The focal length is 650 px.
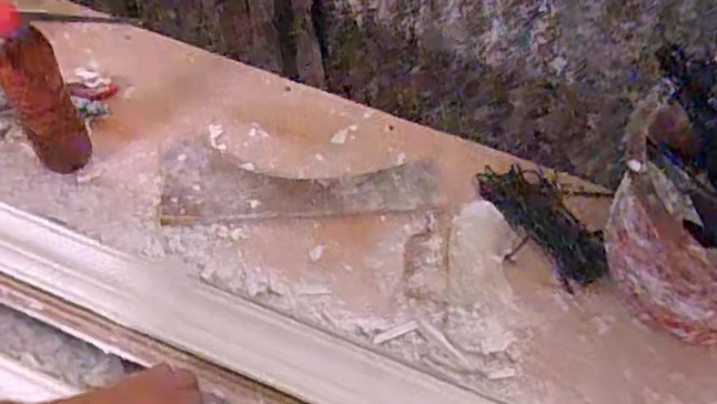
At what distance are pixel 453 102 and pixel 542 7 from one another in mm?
298

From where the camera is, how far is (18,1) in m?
0.885

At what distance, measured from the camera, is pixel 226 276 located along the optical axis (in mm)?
706

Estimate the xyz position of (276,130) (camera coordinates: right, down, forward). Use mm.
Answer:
(-103, -91, 829)

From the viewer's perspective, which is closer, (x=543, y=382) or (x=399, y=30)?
(x=543, y=382)

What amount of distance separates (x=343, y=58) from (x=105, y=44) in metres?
0.660

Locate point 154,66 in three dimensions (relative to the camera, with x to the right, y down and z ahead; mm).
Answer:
(-271, -181, 871)

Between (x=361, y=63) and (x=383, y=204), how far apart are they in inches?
28.72

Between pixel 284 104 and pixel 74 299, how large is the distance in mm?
367

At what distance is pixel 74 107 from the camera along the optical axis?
797mm

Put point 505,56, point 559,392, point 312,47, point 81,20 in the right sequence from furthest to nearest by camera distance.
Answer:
point 312,47 → point 505,56 → point 81,20 → point 559,392

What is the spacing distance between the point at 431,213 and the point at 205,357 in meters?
0.312

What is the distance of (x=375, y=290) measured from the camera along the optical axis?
72.4cm

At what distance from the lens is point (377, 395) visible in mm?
601

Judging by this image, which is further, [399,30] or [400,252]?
[399,30]

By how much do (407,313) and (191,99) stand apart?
1.352 ft

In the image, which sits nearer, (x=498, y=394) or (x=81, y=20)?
(x=498, y=394)

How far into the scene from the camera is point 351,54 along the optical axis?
1.429 metres

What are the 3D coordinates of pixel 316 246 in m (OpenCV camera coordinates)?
(-0.048, 0.051, 0.747)

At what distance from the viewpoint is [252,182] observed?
2.544 ft

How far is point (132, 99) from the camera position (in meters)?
0.866

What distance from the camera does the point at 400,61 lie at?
55.03 inches

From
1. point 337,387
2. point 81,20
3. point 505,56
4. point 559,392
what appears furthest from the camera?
point 505,56
